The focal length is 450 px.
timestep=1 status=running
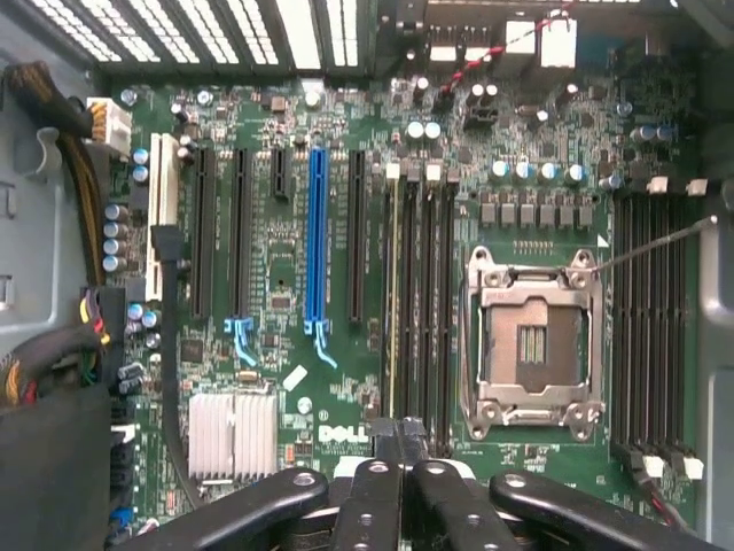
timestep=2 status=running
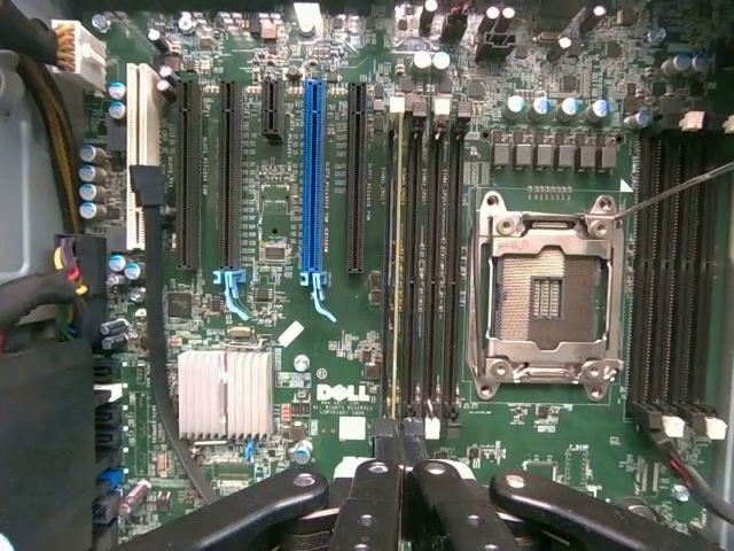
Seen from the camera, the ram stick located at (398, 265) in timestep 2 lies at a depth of 221 millimetres.
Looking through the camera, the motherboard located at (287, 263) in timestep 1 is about 244 millimetres away.
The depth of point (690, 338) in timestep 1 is 245 millimetres.
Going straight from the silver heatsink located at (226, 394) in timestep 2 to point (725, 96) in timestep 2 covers 287 millimetres.
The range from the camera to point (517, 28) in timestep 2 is 220 millimetres.
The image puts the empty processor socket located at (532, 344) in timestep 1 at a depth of 241 millimetres.
